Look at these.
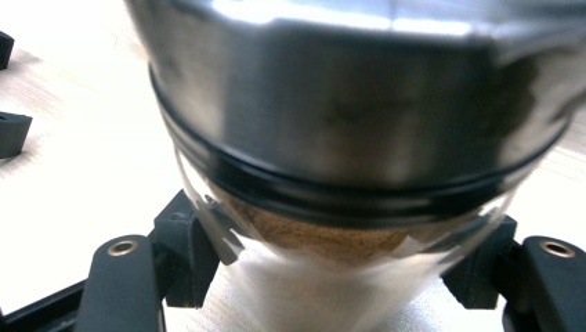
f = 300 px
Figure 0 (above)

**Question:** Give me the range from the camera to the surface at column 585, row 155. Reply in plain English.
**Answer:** It's roughly 167 millimetres from the lens.

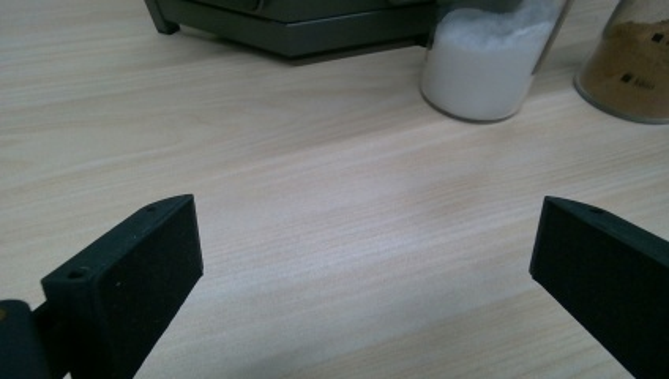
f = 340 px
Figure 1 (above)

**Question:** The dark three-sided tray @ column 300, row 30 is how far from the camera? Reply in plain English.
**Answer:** 289 millimetres from the camera.

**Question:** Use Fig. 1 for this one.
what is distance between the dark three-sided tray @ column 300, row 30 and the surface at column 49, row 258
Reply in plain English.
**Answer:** That's roughly 238 millimetres.

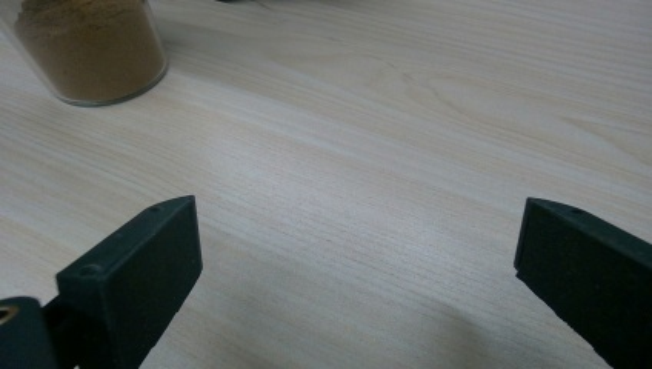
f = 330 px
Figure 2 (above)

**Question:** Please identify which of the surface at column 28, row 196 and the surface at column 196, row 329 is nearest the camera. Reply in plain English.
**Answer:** the surface at column 196, row 329

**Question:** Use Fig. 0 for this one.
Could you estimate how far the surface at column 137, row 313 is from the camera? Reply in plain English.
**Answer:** Maybe 50 millimetres.

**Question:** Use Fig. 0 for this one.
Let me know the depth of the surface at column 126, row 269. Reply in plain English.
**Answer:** 59 millimetres or so.

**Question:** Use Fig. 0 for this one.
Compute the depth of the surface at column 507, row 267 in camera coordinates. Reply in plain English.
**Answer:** Around 71 millimetres.

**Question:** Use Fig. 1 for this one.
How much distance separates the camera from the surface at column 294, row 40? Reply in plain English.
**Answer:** About 294 millimetres from the camera.

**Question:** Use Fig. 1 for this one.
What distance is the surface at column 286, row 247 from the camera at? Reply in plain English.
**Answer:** Approximately 191 millimetres.

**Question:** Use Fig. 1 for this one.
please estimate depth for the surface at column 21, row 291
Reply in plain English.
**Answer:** Its depth is about 172 millimetres.

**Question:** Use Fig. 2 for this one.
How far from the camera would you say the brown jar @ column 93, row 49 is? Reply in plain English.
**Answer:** Its depth is about 152 millimetres.

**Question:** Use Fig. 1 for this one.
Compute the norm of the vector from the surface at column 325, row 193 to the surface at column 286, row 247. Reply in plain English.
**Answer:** About 45 millimetres apart.

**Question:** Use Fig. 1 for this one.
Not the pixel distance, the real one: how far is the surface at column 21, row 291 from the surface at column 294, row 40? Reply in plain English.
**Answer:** They're about 250 millimetres apart.

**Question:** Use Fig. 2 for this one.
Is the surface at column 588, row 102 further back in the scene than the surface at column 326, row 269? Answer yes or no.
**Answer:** yes

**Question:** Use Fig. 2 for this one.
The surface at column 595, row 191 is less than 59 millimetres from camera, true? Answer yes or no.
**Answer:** no

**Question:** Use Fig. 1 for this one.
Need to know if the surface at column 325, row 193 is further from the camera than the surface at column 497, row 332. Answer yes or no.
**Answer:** yes

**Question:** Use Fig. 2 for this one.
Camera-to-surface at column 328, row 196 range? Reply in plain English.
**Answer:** 140 millimetres.

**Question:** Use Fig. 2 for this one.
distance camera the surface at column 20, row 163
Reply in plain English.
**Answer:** Roughly 145 millimetres from the viewpoint.

